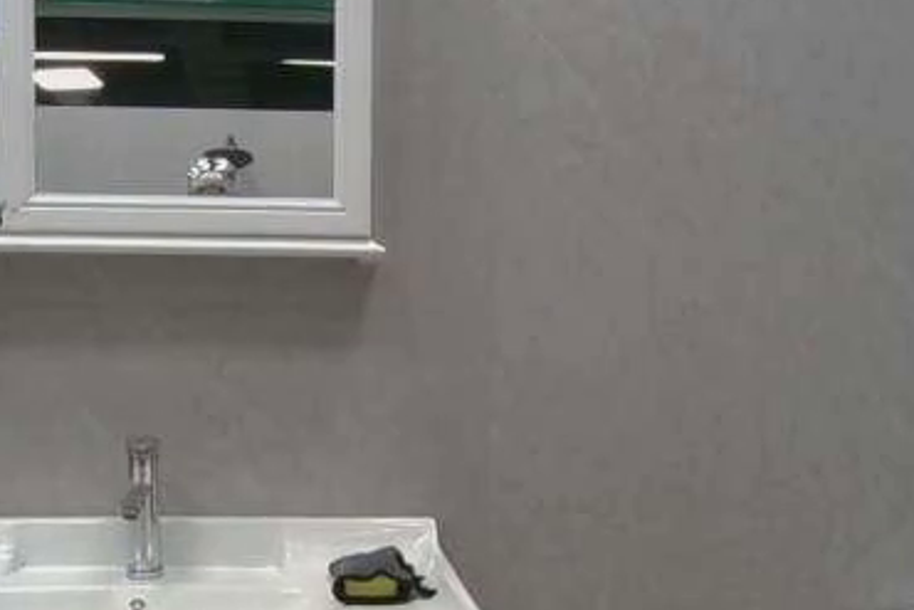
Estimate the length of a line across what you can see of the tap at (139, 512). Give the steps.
Actual size ≈ 19.3 cm
Edges: (138, 438), (141, 579)
Apparent size = √((141 - 138)² + (579 - 438)²) = 141 px
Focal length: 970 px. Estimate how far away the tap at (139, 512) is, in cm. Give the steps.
Distance = focal length · actual size / apparent size = 970 · 19.3 / 141 = 132.8 cm
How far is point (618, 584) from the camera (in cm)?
143.4
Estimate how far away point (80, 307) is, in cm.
134.7
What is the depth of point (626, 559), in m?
1.431
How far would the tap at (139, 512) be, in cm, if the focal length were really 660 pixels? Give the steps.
Distance = focal length · actual size / apparent size = 660 · 19.3 / 141 = 90.3 cm
